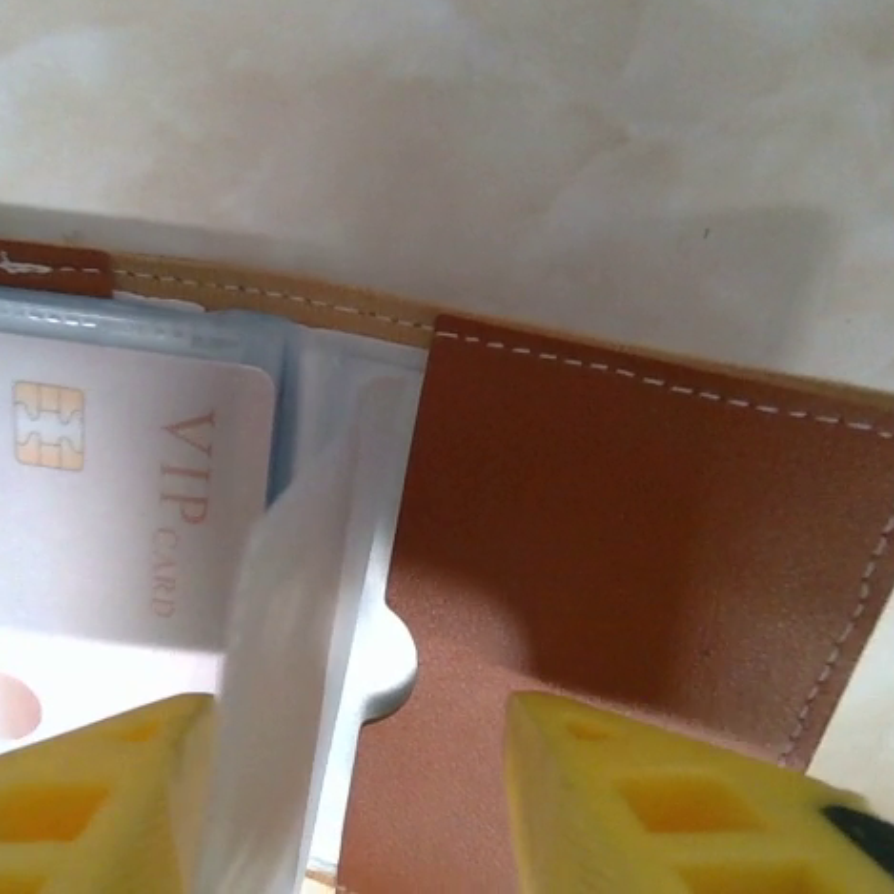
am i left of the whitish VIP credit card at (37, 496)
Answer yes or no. no
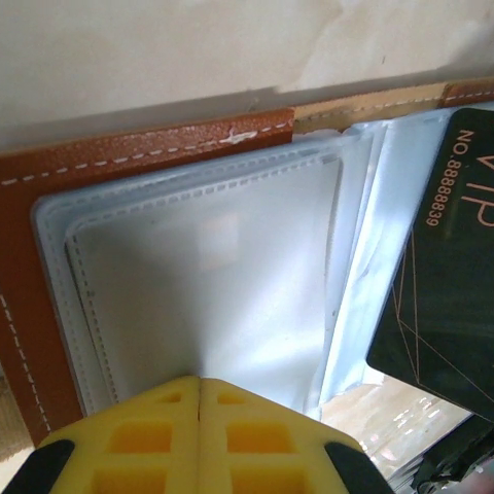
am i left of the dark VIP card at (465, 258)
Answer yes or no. yes
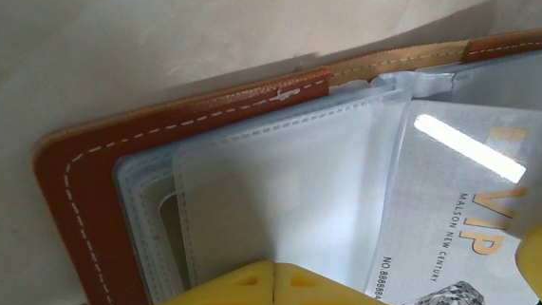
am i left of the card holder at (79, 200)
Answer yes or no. no
